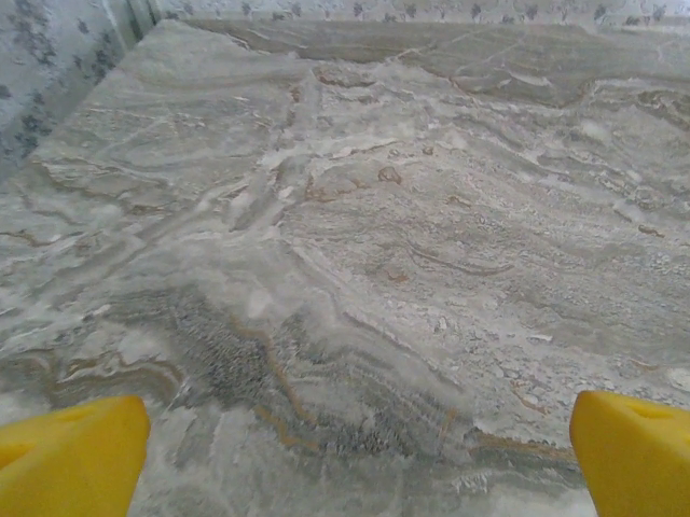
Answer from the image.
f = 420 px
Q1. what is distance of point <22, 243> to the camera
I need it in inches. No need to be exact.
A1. 9 in

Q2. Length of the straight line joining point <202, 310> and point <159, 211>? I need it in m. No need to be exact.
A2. 0.08 m

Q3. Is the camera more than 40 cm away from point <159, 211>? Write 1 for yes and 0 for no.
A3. 0

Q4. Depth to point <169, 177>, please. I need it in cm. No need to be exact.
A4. 26 cm

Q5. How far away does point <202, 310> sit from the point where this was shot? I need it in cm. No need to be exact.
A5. 19 cm

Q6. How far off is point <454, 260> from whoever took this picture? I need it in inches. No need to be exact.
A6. 8 in

